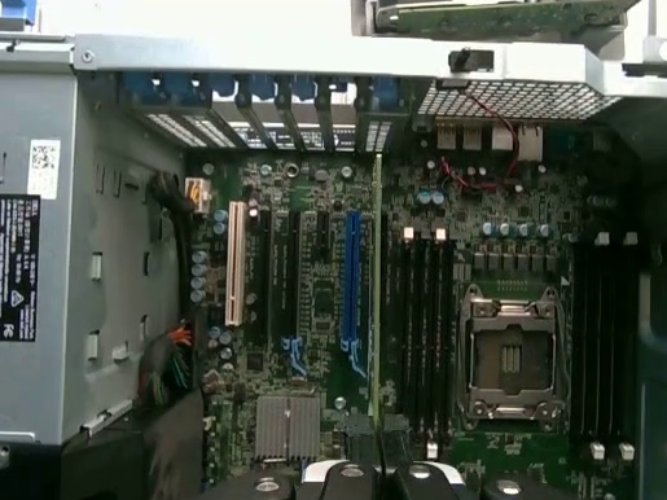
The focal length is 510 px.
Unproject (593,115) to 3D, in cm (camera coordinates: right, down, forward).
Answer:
(16.6, -8.6, 31.7)

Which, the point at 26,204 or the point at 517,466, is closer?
the point at 26,204

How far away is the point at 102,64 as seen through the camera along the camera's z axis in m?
0.221

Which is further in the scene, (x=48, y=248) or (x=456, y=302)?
(x=456, y=302)

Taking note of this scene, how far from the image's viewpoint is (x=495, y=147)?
336 millimetres

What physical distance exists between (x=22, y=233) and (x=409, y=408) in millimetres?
262

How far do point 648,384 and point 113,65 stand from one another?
38.0cm

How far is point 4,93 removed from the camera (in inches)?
8.90

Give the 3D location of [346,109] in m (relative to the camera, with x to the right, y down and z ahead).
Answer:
(0.007, -0.075, 0.271)

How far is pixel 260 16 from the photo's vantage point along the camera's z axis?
1.272 feet

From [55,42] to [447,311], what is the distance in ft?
0.920

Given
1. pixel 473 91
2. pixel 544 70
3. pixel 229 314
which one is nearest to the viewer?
pixel 544 70

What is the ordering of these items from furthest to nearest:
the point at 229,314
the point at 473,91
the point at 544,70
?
the point at 229,314
the point at 473,91
the point at 544,70

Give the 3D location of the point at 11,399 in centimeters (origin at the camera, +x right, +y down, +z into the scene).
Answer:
(-14.0, 6.5, 22.6)

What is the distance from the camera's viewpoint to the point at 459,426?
1.187ft

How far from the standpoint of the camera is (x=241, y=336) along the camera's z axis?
1.210 feet

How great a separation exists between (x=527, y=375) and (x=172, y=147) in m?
0.293

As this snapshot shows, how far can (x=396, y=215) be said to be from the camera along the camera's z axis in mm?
366

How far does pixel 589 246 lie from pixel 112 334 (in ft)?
1.037

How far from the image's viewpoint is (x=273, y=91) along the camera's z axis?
25.6 cm

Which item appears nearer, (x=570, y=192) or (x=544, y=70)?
(x=544, y=70)

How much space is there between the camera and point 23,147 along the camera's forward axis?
0.226m

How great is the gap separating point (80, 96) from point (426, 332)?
0.842 feet
